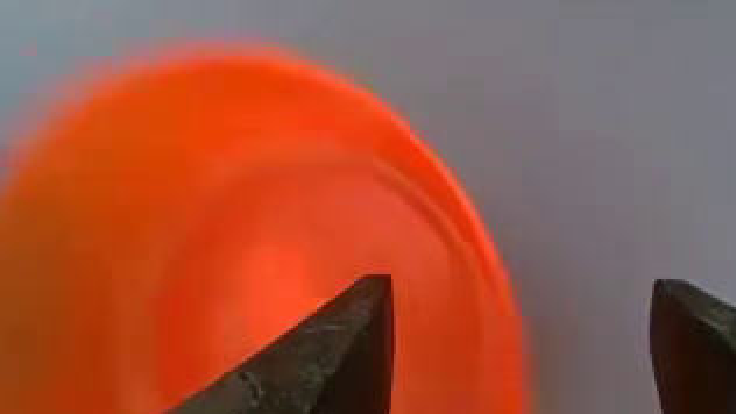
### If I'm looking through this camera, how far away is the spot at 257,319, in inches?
6.7

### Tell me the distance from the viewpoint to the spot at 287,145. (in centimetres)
16.5

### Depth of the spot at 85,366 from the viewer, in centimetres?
16.6

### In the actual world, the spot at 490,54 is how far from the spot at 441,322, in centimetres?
6.0

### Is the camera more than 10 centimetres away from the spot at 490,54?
yep

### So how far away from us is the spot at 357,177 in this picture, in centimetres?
16.5

